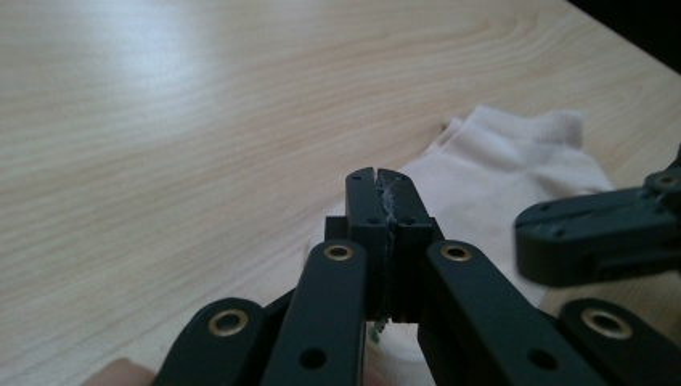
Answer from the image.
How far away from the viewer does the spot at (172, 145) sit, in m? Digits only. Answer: 0.156
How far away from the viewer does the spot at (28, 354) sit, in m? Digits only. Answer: 0.100
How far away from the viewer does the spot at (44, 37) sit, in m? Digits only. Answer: 0.174
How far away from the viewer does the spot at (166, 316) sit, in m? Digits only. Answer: 0.115
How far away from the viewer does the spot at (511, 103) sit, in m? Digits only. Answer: 0.256
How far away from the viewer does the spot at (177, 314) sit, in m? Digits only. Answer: 0.117
